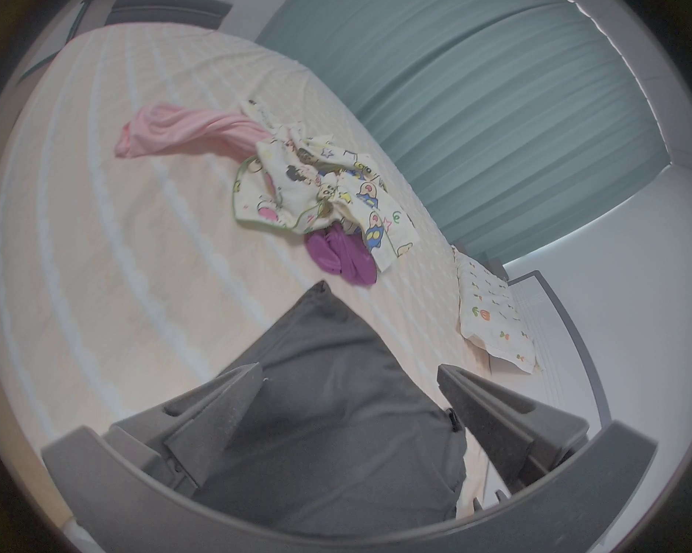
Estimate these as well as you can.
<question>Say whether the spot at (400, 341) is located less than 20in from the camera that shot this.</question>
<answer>yes</answer>
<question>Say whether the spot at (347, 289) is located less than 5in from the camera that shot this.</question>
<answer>no</answer>
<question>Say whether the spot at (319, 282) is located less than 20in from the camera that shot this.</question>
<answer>yes</answer>
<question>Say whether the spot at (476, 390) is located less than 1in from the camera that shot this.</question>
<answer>no</answer>
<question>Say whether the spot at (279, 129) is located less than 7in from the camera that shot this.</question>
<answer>no</answer>
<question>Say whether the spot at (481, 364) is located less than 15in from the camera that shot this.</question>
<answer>no</answer>
